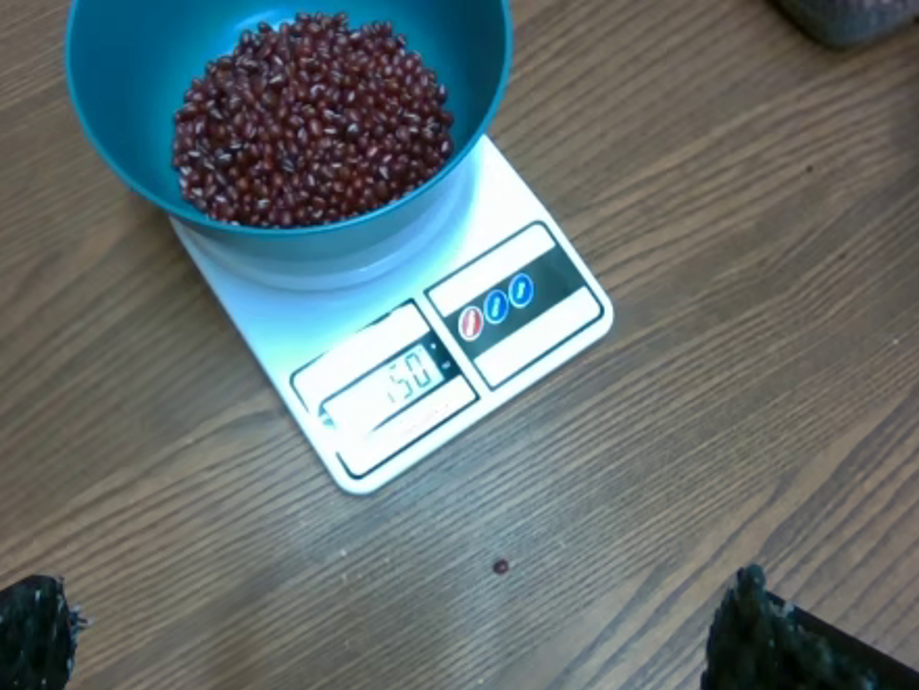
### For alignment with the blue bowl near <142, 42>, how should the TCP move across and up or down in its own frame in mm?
left by 109 mm, up by 74 mm

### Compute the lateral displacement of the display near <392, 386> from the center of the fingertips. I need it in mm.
left by 4 mm

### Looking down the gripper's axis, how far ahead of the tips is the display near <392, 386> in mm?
around 201 mm

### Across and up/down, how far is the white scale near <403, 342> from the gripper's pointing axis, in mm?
right by 1 mm, down by 49 mm

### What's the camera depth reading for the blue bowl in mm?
around 284 mm

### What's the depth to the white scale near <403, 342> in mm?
around 308 mm

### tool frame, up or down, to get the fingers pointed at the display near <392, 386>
down

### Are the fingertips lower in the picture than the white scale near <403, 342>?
yes

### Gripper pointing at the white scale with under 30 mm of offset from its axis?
no

